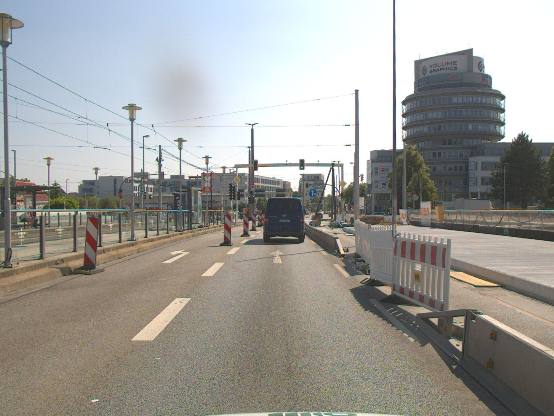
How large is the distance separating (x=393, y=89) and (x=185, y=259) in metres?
14.6

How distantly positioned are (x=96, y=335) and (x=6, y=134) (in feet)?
18.1

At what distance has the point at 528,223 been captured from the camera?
2417cm

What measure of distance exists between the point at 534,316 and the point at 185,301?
17.3ft

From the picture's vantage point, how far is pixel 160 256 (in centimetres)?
1735

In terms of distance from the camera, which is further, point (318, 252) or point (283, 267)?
point (318, 252)

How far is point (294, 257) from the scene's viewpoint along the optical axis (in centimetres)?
1703

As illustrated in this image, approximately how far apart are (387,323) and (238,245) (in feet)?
49.9

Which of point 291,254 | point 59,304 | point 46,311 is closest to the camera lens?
point 46,311

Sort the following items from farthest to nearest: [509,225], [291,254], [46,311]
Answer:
[509,225] > [291,254] > [46,311]

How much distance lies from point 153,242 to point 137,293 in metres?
11.9

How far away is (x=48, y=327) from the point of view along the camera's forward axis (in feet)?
23.0

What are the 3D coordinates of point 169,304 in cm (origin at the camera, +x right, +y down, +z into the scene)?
(-169, 144, 876)

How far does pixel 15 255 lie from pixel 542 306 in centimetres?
1104

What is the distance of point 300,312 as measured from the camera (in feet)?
26.5

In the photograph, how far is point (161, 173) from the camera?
7625cm

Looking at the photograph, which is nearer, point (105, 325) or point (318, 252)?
point (105, 325)

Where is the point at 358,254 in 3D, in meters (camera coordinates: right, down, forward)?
(2.55, 1.40, 17.46)

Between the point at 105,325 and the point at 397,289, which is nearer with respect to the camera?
the point at 105,325

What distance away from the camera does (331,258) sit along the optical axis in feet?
55.7

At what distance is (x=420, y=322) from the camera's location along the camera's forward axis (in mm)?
7352

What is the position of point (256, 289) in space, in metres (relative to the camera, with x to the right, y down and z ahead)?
(-0.37, 1.43, 10.23)

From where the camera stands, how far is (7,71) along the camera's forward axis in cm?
1051
